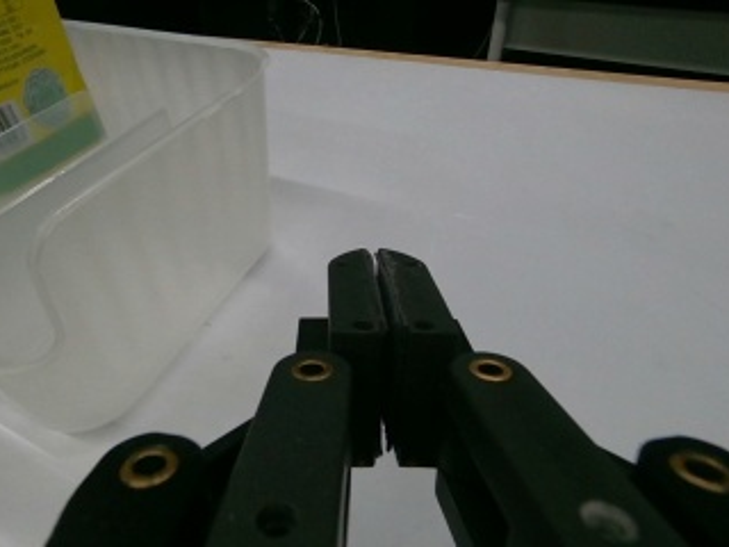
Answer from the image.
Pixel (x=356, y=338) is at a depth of 80 mm.
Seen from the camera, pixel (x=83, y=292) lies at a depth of 137 mm.
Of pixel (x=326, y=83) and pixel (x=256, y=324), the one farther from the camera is pixel (x=326, y=83).
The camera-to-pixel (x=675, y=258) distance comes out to 239 mm.
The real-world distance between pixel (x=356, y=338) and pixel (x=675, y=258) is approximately 216 mm.
